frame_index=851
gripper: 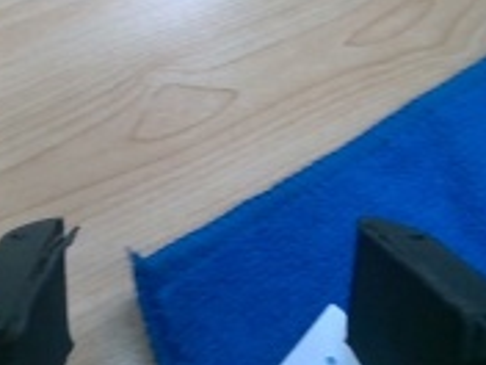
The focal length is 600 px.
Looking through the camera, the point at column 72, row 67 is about 6.2 inches away.
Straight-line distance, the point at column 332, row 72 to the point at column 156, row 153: 2.2 inches.
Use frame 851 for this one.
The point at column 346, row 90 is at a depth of 6.6 inches.
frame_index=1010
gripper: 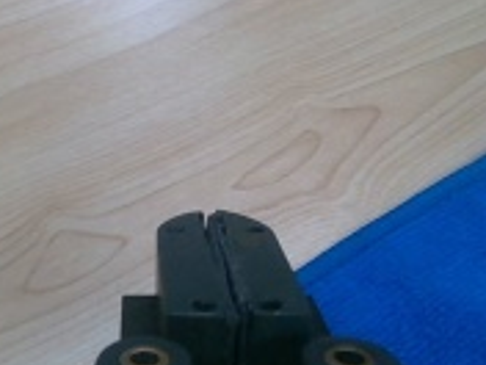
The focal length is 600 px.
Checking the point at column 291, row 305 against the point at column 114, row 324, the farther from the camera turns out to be the point at column 114, row 324.
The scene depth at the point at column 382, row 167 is 7.8 inches.
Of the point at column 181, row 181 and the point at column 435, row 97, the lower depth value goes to the point at column 181, row 181.
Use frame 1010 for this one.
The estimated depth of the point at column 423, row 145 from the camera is 8.2 inches.
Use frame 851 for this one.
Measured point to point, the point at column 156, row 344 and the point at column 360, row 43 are 4.2 inches apart.
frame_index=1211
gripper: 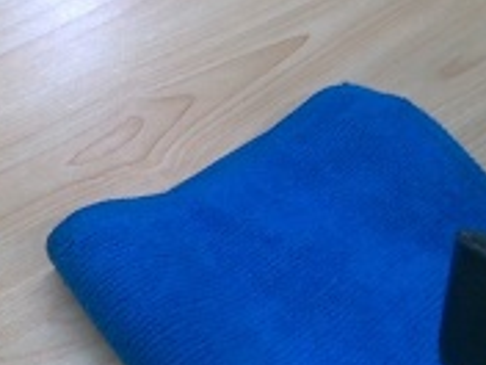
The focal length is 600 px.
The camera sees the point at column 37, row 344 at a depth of 6.7 inches.
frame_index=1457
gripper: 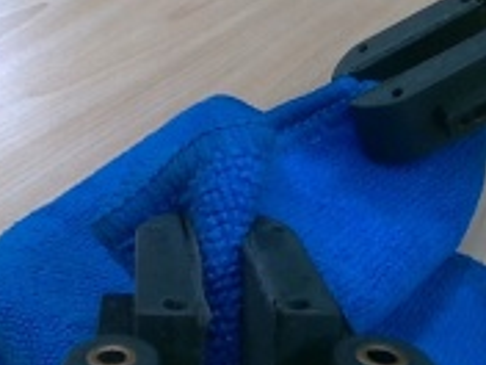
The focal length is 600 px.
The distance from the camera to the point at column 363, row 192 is 6.2 inches.
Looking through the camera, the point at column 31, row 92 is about 9.7 inches away.
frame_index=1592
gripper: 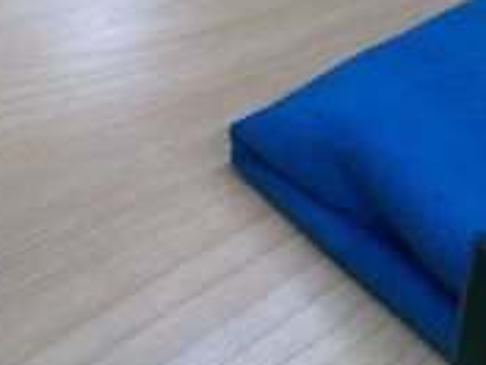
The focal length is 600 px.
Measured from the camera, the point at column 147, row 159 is 7.7 inches away.
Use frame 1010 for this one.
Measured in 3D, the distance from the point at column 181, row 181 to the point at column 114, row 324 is 2.0 inches.
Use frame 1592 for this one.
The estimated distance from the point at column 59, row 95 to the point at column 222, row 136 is 2.3 inches.
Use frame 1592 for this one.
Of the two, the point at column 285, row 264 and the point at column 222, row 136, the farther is the point at column 222, row 136.
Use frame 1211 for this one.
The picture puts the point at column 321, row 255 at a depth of 8.3 inches.
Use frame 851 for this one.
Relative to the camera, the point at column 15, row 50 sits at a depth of 6.2 inches.
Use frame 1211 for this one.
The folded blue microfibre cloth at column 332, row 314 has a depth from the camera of 7.7 inches.
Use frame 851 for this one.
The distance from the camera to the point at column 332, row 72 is 6.7 inches.
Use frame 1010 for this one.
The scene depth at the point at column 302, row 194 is 7.3 inches.
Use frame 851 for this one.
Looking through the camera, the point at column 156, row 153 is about 5.8 inches away.
